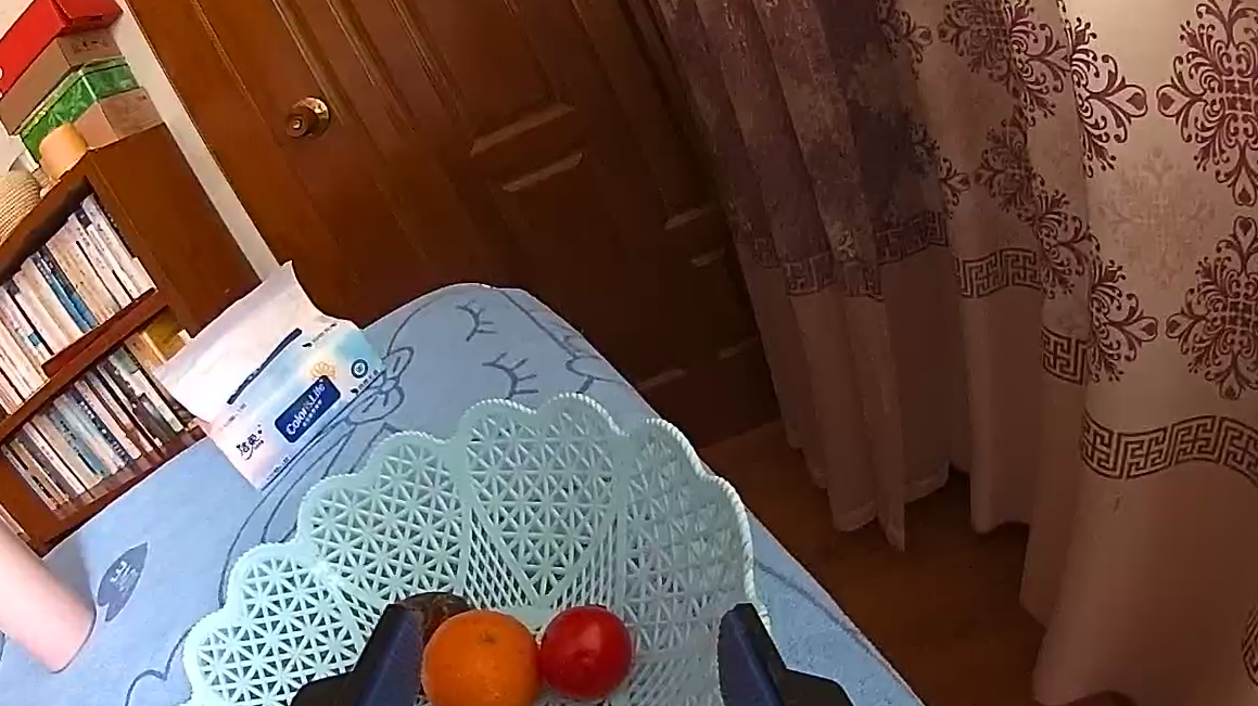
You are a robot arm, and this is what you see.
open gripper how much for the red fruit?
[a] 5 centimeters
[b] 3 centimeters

b

